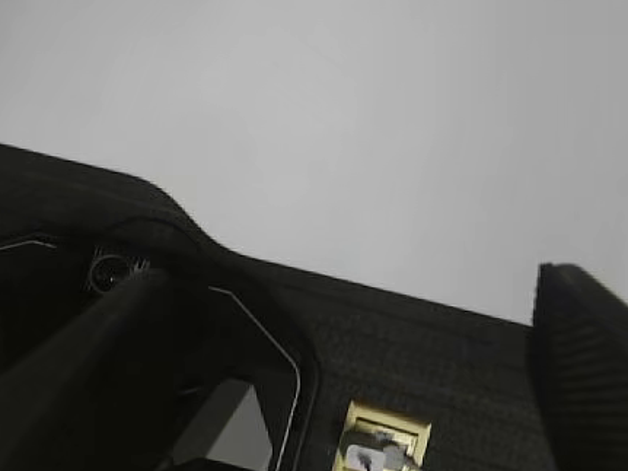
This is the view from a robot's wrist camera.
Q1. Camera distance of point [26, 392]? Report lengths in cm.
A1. Roughly 8.6 cm.

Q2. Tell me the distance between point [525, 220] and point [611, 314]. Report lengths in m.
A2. Roughly 0.244 m.

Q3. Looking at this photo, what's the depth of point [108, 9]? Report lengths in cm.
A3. Roughly 34.9 cm.

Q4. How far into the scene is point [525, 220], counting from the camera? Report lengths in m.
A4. Roughly 0.333 m.

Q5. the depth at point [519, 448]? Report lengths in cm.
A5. Roughly 92.1 cm.

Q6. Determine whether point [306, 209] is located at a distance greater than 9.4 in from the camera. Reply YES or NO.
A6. YES.

